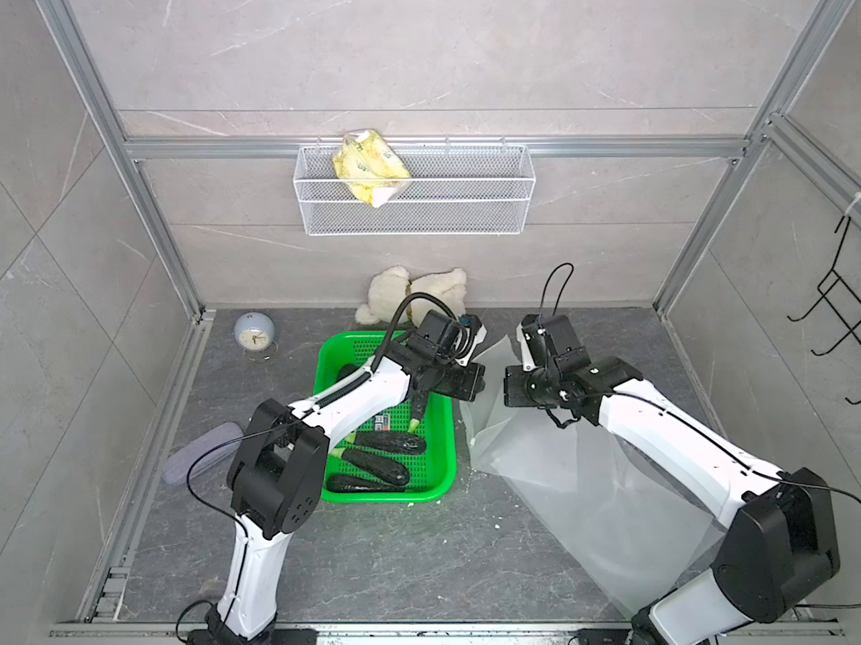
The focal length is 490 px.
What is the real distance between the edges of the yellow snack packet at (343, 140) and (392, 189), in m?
0.12
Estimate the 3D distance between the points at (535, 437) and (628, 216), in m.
0.53
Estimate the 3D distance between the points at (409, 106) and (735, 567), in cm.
83.0
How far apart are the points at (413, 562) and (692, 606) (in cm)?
42.7
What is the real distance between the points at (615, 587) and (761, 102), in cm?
89.5
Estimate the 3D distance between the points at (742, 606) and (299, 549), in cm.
65.0
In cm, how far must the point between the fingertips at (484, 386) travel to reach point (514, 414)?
9.8
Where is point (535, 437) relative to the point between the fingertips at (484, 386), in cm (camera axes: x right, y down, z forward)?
11.0, 10.6, 5.5
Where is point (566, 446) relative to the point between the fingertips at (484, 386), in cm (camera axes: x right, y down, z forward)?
17.0, 12.2, 5.1
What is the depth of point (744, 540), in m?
0.44
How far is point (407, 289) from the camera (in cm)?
114.4
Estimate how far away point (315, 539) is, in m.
0.87
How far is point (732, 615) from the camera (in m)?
0.51
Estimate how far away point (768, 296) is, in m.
0.94
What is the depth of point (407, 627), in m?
0.78
